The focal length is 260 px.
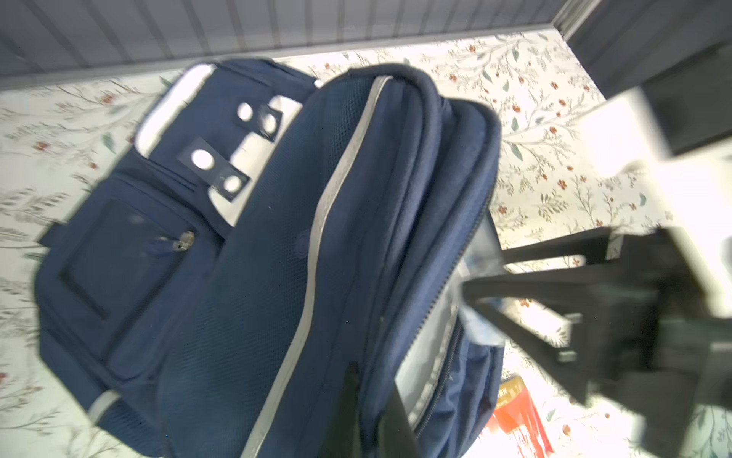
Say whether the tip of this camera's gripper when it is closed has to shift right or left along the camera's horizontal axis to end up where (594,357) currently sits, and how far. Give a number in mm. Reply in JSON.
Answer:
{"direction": "right", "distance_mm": 115}

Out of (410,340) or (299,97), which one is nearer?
(410,340)

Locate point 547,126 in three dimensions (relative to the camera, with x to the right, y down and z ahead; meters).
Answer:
(0.329, -0.172, 0.464)

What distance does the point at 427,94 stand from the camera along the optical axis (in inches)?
3.53

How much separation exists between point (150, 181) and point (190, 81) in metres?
0.11

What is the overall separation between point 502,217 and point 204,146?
39.8 centimetres

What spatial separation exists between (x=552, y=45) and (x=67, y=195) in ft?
2.78

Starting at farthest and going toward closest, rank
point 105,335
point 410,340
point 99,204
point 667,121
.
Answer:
1. point 99,204
2. point 105,335
3. point 667,121
4. point 410,340

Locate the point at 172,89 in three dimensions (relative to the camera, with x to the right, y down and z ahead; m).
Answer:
(-0.208, -0.139, 0.275)

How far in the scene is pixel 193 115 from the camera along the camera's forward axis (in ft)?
0.89

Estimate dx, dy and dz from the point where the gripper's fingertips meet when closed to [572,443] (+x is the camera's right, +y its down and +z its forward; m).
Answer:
(0.246, 0.187, 0.209)

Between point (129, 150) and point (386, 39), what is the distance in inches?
17.00

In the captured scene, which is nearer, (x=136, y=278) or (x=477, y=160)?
(x=477, y=160)

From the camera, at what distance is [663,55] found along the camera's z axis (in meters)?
0.47

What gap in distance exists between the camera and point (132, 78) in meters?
0.37

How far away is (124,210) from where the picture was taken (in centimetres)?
25.2

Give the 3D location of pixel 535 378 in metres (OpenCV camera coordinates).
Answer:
(0.212, 0.176, 0.320)

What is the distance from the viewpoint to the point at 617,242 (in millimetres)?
148

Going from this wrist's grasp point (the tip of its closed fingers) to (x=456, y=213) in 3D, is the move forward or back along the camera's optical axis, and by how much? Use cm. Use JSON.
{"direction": "back", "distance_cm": 2.1}

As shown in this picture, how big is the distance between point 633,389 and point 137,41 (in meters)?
0.62

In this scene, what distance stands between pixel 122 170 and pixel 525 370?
51.2 centimetres

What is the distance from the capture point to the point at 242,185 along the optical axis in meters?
0.25

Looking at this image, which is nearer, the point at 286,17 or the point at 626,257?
the point at 626,257

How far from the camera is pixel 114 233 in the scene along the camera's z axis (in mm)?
246

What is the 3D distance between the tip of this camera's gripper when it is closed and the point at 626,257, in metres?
0.14

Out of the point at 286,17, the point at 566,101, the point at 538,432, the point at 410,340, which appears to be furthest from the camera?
the point at 566,101

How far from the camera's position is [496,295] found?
0.535ft
